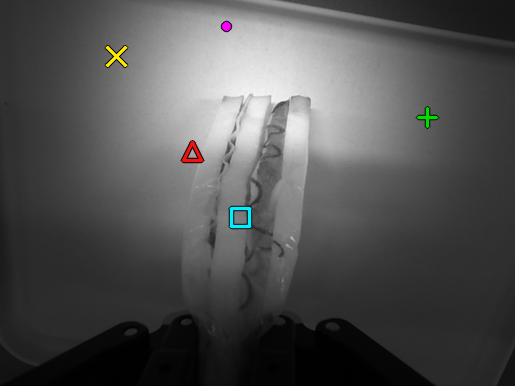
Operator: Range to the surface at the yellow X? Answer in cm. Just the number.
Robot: 18.3
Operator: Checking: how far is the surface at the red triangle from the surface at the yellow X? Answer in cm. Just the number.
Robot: 7.0
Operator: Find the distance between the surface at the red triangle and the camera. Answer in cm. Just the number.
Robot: 20.0
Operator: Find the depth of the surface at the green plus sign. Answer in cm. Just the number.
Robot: 19.4
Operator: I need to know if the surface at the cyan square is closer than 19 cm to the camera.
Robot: yes
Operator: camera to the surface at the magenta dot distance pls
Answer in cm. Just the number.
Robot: 17.9
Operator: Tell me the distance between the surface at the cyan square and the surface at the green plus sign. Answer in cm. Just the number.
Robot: 14.4
